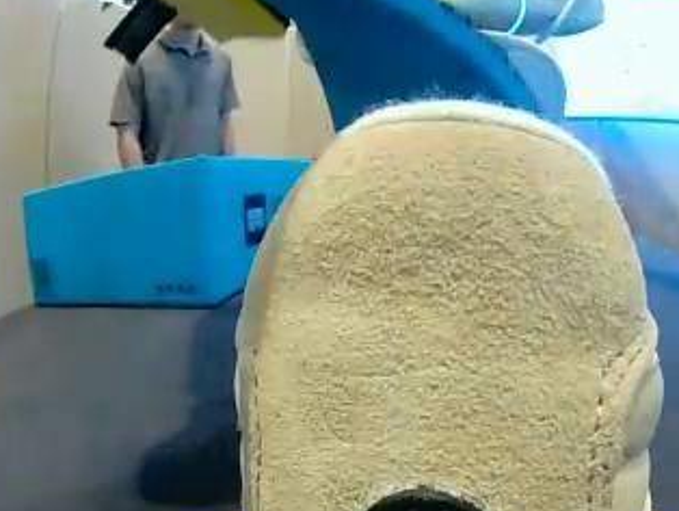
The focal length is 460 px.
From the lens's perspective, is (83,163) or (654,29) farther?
(83,163)

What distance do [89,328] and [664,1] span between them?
2068 millimetres

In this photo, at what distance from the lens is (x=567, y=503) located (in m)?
0.056

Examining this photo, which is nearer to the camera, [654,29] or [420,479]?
[420,479]

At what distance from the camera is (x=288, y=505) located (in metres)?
0.067

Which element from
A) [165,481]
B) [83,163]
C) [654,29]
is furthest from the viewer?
[83,163]

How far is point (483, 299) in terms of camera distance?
67 millimetres

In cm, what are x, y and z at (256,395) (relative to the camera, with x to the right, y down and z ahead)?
(-1.5, 2.3, 7.6)

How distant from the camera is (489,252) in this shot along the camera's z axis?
68mm

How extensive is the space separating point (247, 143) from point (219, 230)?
2.396 meters

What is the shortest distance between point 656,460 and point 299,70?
9.570ft

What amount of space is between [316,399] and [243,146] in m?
2.767

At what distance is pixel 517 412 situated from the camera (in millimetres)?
62

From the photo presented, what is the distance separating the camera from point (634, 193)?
1869 mm

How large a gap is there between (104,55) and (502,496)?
2.457m

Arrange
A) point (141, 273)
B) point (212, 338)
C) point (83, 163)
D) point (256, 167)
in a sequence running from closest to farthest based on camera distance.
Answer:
point (212, 338) → point (141, 273) → point (256, 167) → point (83, 163)

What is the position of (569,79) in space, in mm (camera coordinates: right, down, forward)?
(978, -850, 1792)

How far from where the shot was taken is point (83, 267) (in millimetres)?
468

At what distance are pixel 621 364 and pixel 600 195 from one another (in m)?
0.029

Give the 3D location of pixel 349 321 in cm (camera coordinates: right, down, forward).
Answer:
(0.1, 1.0, 7.2)

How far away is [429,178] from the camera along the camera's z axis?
0.071 m

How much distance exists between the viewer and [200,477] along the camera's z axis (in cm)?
17.3

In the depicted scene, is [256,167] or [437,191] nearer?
[437,191]
